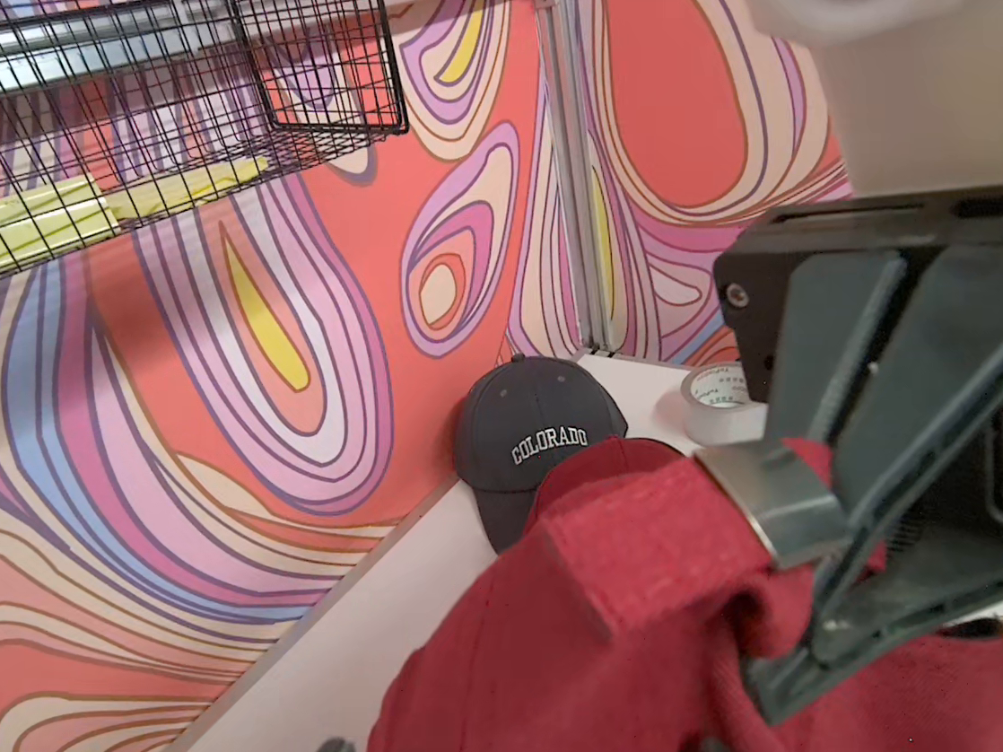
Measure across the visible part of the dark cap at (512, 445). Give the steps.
Physical size ~ 17.1 cm
Endpoints: (471, 487), (587, 371)
Apparent size = sqrt((587 - 471)**2 + (487 - 371)**2) = 164 px
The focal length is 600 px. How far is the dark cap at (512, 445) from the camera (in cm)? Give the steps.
Distance from the camera = focal length * physical size / apparent size = 600 * 17.1 / 164 = 62.6 cm
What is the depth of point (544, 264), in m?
0.829
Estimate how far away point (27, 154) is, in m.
0.387
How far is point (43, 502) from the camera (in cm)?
42.5
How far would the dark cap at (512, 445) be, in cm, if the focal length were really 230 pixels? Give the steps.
Distance from the camera = focal length * physical size / apparent size = 230 * 17.1 / 164 = 24.0 cm
